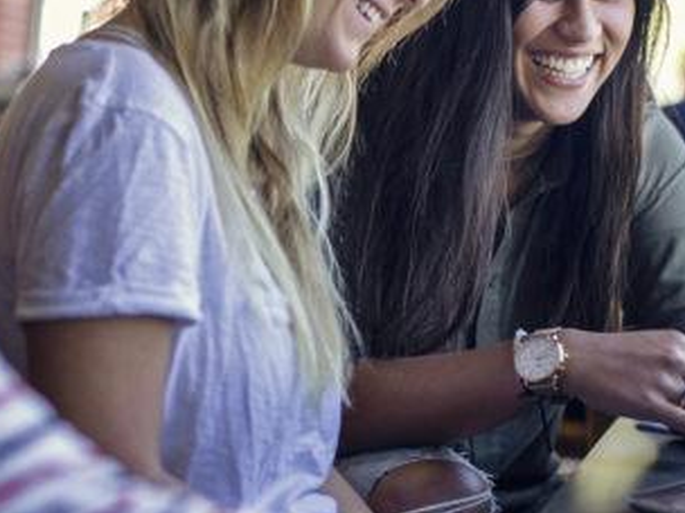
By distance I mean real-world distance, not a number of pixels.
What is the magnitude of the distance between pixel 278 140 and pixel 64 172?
353mm

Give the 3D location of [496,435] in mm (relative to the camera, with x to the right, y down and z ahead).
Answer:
(200, 232, 2719)

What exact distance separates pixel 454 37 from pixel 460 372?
55cm

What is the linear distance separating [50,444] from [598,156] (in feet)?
5.78

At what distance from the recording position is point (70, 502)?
112 centimetres

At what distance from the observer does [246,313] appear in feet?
6.02

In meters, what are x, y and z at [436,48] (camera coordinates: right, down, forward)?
(0.12, -0.27, 2.73)

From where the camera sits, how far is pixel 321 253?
2.12 m

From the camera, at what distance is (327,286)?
6.63 ft

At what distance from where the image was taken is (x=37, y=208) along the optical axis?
173 cm

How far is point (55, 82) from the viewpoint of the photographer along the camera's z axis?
1.77 meters

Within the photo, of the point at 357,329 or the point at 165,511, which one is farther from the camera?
the point at 357,329

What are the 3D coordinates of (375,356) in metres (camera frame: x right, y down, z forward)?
(0.04, 0.12, 2.55)

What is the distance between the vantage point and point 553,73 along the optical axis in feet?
9.10

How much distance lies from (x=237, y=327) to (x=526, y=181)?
1.07 m

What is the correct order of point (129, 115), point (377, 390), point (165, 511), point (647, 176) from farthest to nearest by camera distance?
point (647, 176), point (377, 390), point (129, 115), point (165, 511)

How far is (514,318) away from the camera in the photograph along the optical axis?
108 inches

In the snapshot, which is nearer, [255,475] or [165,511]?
[165,511]

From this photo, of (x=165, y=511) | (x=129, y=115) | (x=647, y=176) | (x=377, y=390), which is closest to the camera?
(x=165, y=511)

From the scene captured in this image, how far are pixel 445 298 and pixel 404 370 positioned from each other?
0.18 m

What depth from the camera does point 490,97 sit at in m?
2.69

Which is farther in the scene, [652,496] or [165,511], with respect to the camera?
[652,496]

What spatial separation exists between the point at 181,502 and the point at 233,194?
28.5 inches
